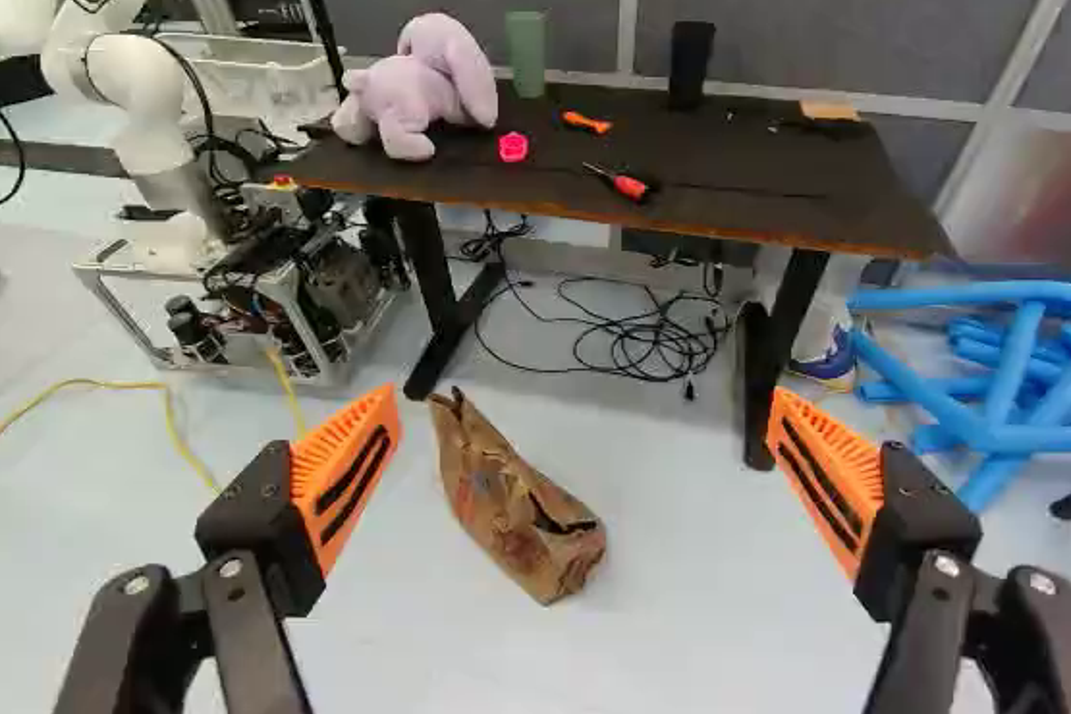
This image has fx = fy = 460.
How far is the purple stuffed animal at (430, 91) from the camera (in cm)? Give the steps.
Real size ≈ 24.3 cm
Endpoints: (378, 136), (481, 48)
Size in the image = √((481 − 378)² + (136 − 48)²) = 135 px
Distance = focal length × real size ÷ size in the image = 460 × 24.3 ÷ 135 = 82.8 cm
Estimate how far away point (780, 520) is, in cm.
97.9
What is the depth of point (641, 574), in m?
0.898
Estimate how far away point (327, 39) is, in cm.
96.4
